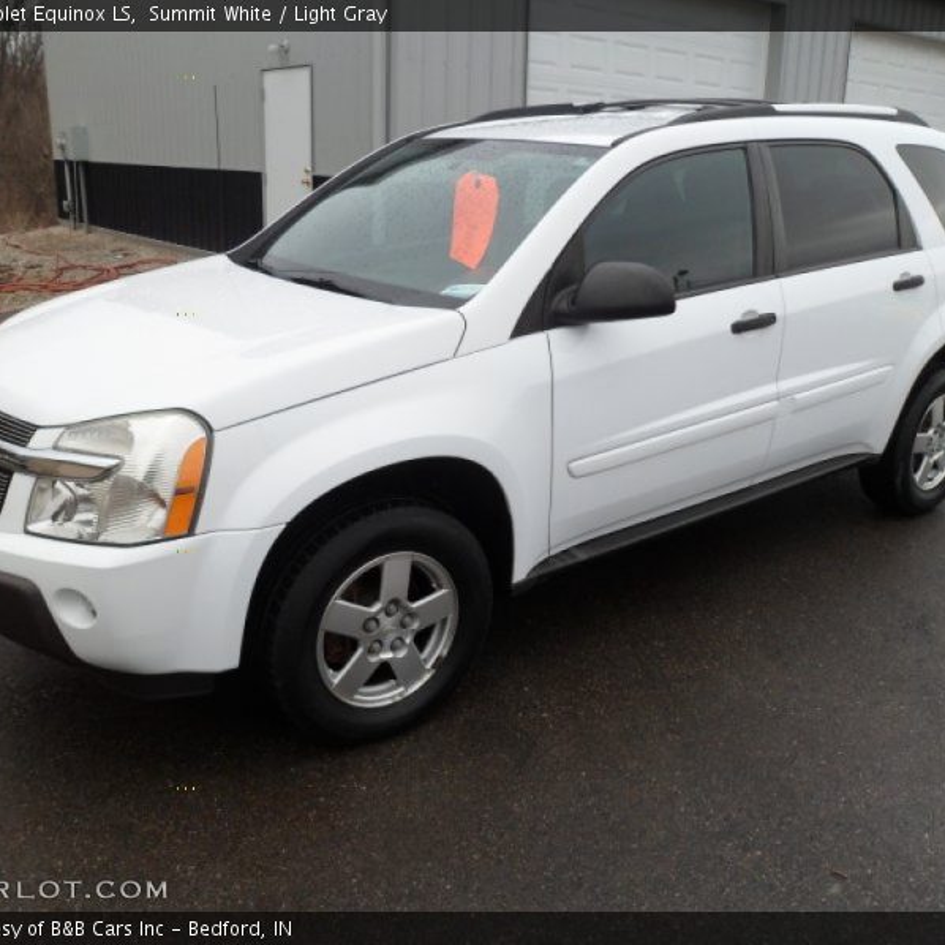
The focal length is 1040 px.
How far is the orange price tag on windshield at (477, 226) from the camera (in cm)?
348.2
